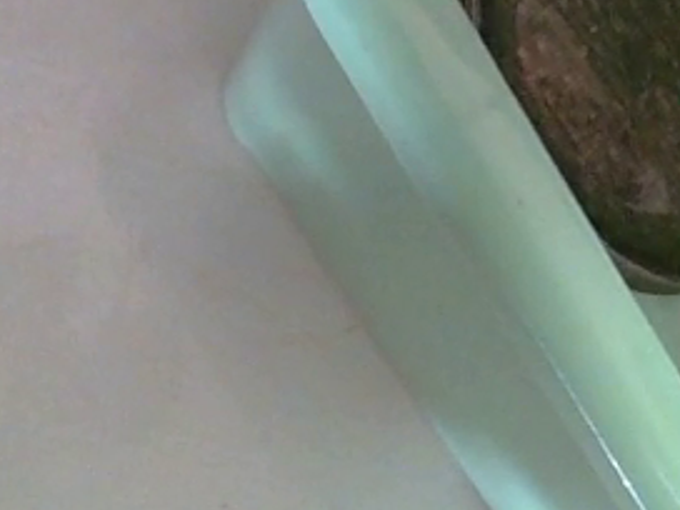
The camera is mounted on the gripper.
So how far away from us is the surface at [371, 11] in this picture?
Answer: ~11.5 cm
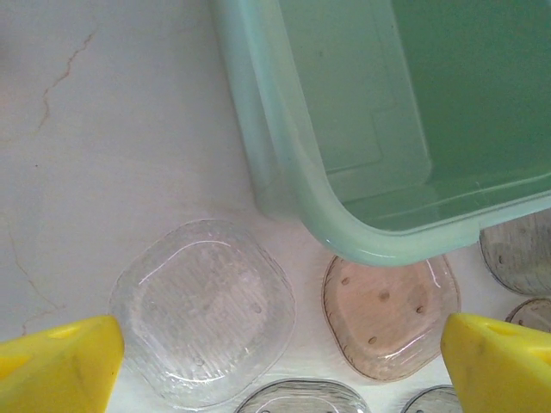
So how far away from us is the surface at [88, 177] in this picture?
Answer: ~28.1 cm
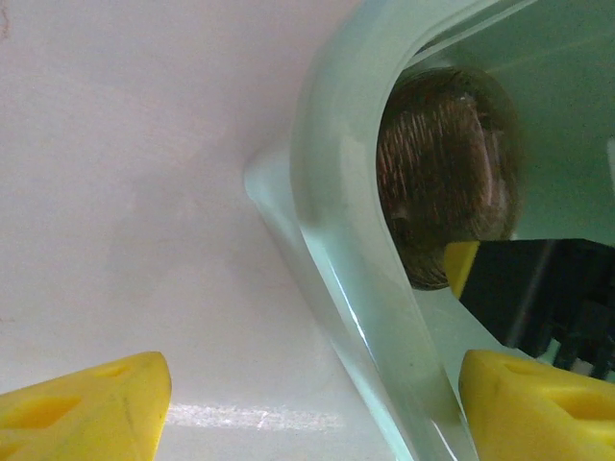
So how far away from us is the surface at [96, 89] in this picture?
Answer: ~21.7 cm
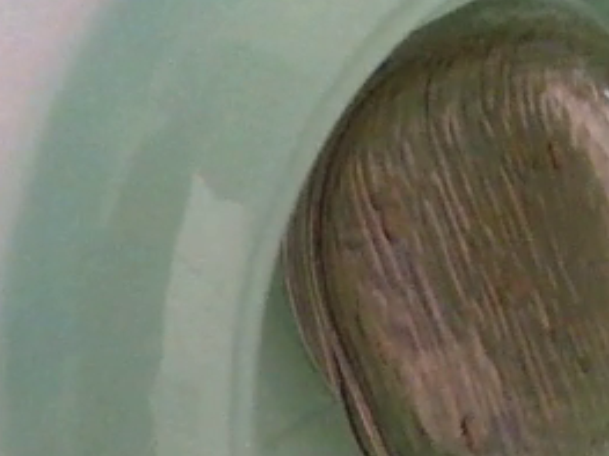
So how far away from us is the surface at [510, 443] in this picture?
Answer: ~25.0 cm
